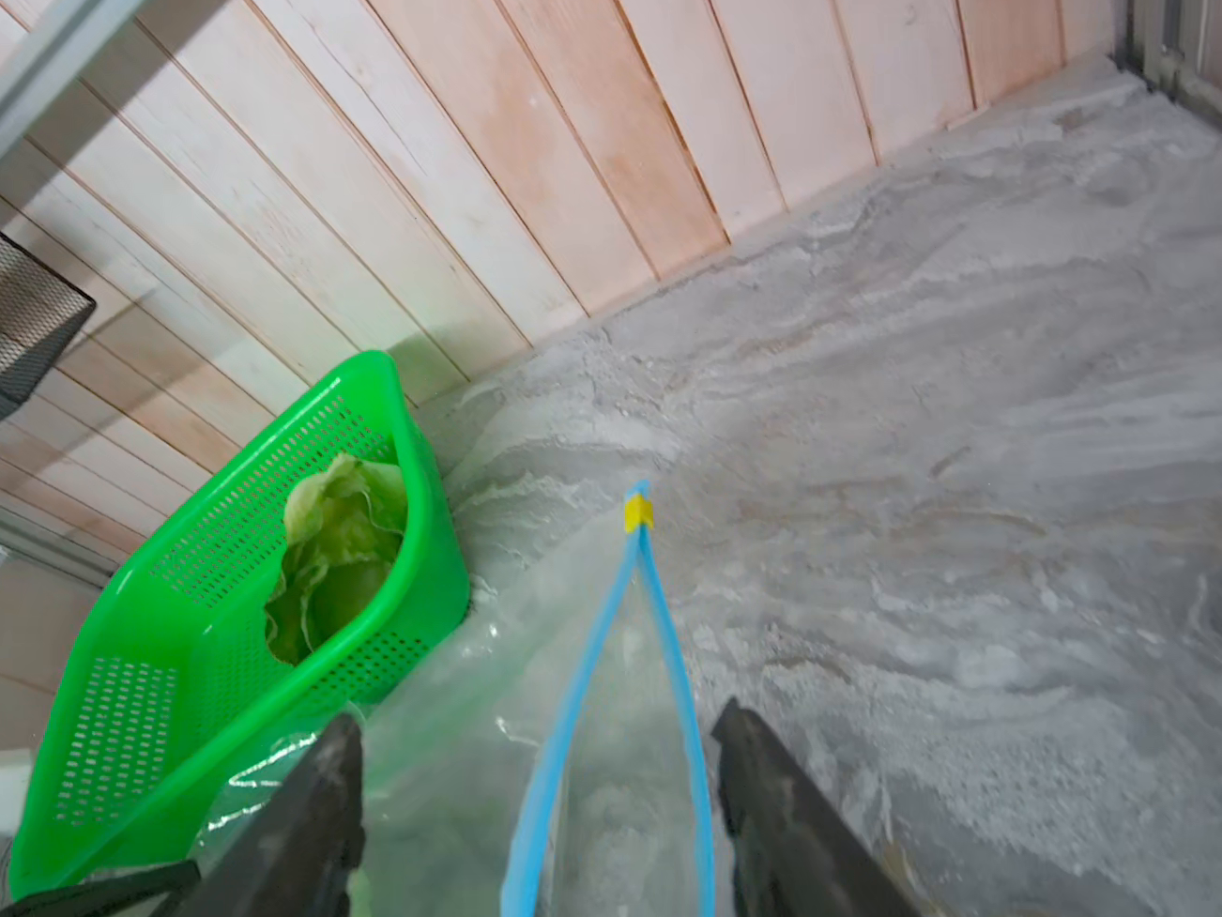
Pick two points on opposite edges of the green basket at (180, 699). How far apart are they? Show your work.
Physical size ≈ 38.6 cm
Edges: (13, 847), (434, 462)
Size in the image = √((434 − 13)² + (847 − 462)²) = 570 px
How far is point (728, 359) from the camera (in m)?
0.447
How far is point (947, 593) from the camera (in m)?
0.292
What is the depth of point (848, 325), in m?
0.404
